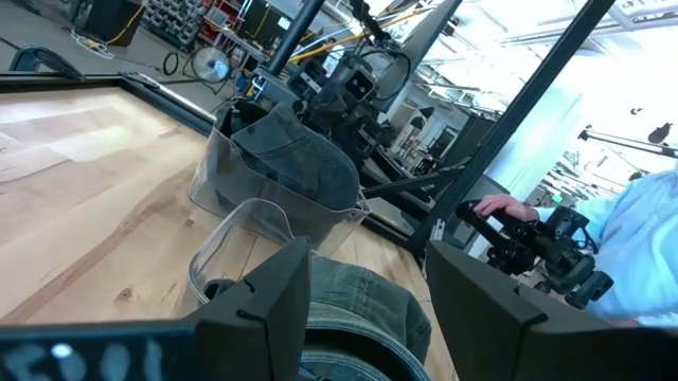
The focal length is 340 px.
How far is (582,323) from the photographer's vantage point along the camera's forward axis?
5.9 cm

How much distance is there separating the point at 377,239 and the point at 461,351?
63.6cm

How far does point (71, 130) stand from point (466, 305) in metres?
0.505

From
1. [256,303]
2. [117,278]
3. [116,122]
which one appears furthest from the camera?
[116,122]

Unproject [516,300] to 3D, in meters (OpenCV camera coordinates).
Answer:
(0.035, 0.021, 0.068)

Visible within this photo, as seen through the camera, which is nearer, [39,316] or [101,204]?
[39,316]

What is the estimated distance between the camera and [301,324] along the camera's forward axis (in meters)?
0.091

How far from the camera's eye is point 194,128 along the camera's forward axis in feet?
2.041

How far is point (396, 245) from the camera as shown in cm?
75.0

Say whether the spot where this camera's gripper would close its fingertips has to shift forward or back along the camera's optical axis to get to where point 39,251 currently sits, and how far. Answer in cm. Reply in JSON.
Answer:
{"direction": "forward", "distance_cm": 15.4}

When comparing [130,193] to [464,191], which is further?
[464,191]

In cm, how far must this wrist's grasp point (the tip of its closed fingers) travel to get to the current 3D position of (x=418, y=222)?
74.5

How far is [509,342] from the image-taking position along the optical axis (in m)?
0.065

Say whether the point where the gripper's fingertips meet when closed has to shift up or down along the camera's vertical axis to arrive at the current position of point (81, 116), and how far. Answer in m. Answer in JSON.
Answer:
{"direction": "up", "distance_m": 0.121}

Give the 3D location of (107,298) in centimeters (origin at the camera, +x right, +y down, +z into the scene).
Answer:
(-17.8, 8.1, 25.9)

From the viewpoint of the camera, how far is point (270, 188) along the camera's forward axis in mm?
436

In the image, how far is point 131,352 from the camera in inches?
1.41

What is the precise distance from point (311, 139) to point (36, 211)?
0.921 feet

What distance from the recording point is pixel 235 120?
47.5 centimetres

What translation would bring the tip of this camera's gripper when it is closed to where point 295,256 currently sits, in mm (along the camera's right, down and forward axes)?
(-22, -2, -20)

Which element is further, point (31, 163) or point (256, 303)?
point (31, 163)

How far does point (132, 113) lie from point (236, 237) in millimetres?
302

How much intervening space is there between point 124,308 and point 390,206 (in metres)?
0.658

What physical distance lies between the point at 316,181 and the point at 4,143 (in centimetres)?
32.7

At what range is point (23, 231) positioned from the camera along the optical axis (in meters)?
0.271

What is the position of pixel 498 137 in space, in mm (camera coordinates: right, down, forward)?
(335, -119, 730)

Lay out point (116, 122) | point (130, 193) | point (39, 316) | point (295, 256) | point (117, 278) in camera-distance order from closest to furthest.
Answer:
1. point (295, 256)
2. point (39, 316)
3. point (117, 278)
4. point (130, 193)
5. point (116, 122)
